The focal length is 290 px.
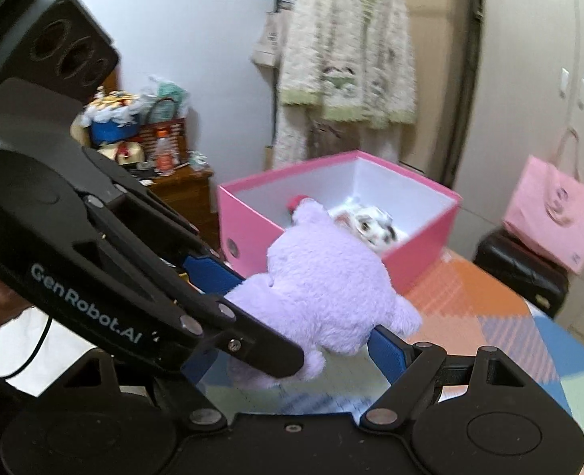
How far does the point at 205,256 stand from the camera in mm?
170

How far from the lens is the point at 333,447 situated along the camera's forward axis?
0.148ft

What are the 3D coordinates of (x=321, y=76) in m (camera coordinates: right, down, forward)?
(0.092, -0.521, 0.864)

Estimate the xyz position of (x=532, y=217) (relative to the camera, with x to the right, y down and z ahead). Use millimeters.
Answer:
(736, -80, 697)

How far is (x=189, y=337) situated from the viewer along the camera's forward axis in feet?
0.241

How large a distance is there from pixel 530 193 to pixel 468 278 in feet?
1.927

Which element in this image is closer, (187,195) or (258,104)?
(187,195)

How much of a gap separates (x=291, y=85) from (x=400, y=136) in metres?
0.592

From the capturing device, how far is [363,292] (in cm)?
14.4

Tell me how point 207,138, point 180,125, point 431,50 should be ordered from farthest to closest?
point 207,138 → point 180,125 → point 431,50

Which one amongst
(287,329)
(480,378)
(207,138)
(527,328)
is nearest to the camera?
(480,378)

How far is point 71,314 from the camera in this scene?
0.058 metres

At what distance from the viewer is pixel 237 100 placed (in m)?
1.406

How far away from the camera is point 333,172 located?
495mm

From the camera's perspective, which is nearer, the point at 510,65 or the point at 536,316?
the point at 536,316

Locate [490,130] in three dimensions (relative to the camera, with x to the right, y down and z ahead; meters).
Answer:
(0.685, -0.392, 0.828)

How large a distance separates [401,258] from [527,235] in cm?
73.9

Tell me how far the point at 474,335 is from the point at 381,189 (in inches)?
11.55

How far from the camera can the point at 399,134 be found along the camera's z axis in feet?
3.933

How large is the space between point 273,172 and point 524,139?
90.6 centimetres

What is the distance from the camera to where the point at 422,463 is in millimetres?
37

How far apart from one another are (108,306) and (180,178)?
3.568 ft

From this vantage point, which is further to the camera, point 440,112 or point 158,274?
point 440,112
